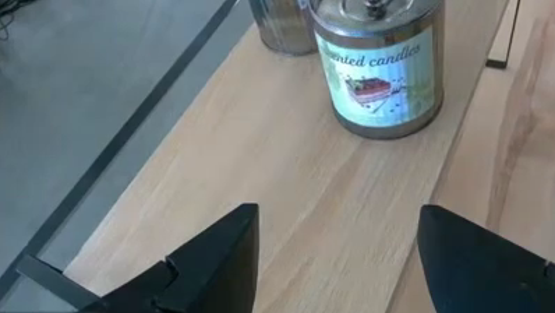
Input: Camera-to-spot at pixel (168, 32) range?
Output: 223.6 cm
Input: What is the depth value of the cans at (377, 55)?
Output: 24.5 cm
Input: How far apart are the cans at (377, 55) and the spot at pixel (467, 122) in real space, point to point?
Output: 27.0 cm
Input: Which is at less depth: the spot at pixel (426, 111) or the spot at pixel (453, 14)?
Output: The spot at pixel (426, 111)
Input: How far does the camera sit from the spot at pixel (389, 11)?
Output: 24.0 cm
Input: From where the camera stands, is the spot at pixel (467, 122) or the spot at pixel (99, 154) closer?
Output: The spot at pixel (467, 122)
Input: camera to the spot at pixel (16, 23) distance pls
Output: 265.2 cm
